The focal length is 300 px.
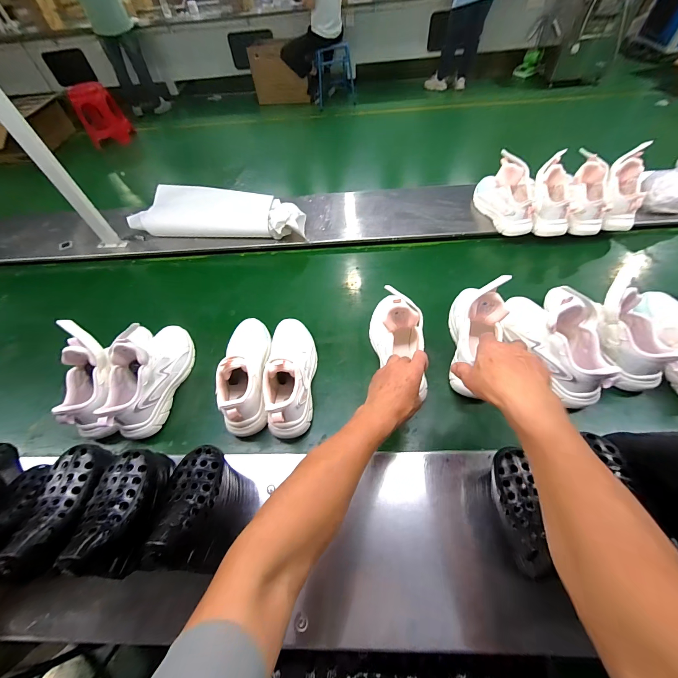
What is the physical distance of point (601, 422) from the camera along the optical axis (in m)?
0.537

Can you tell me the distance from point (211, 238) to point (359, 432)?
2.585 ft

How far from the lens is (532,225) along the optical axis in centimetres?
77.9

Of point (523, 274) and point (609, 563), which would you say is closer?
point (609, 563)

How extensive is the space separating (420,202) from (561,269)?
0.426 metres

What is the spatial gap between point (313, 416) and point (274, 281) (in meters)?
0.398

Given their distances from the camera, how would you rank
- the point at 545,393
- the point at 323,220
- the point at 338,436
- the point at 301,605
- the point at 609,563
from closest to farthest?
the point at 609,563 < the point at 545,393 < the point at 338,436 < the point at 301,605 < the point at 323,220

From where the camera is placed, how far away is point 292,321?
2.159ft

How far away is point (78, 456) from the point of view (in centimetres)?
42.2

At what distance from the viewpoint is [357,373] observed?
2.057 feet

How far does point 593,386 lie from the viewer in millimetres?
496

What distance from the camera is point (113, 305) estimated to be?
2.652ft

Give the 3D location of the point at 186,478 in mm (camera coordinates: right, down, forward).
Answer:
(-201, 185, 394)

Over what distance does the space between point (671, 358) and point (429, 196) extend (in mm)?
701

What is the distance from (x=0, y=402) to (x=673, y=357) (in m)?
1.460

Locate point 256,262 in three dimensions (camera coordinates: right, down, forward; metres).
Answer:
(-0.231, -0.214, 0.836)

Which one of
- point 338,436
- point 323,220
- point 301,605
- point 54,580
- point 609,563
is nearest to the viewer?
point 609,563

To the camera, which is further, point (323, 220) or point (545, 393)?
point (323, 220)

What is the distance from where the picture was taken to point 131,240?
0.884 meters

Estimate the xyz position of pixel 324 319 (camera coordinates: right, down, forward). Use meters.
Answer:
(-0.036, -0.048, 0.733)

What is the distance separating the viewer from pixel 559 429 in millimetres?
267

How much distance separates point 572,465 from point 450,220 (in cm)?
75.1

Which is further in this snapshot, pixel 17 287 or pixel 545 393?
pixel 17 287
